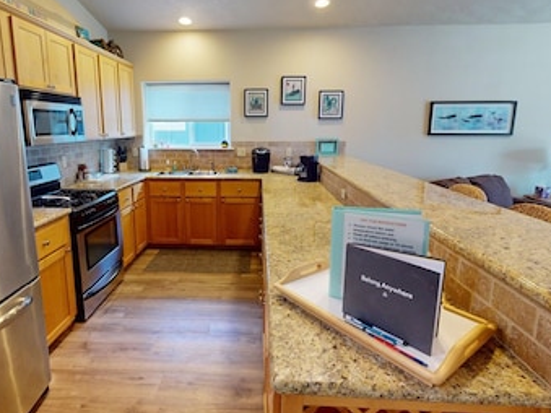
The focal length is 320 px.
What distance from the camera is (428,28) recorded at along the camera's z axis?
3.85m

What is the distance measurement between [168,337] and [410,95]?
12.2 ft

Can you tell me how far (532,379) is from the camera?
2.54ft

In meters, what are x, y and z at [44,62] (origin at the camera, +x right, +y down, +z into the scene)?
(-1.72, -1.07, 2.10)

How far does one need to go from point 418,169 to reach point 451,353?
3858 millimetres

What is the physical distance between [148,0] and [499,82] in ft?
13.3

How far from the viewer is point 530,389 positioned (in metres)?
0.75

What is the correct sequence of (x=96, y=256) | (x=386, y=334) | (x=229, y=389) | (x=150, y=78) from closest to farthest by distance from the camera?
(x=386, y=334), (x=229, y=389), (x=96, y=256), (x=150, y=78)

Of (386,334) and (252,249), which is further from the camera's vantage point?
(252,249)

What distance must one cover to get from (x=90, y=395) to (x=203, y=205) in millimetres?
2158

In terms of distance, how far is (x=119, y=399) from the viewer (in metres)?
1.71

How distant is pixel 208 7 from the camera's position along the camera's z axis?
3.14 m

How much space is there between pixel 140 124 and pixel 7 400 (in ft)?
10.5

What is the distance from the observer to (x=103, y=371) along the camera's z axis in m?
1.87

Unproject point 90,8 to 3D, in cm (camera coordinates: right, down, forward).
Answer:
(-202, -213, 308)

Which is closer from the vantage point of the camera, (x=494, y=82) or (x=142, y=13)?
(x=142, y=13)

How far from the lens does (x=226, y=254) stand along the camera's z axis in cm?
364

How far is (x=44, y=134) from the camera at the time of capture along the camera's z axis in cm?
208

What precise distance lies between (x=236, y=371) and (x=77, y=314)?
1.25 metres

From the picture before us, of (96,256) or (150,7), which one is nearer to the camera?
(96,256)

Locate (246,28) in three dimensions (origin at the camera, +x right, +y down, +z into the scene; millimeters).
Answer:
(-396, -2144, 3676)

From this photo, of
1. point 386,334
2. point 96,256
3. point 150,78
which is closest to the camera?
point 386,334

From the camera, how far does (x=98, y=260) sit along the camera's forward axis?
2406 millimetres
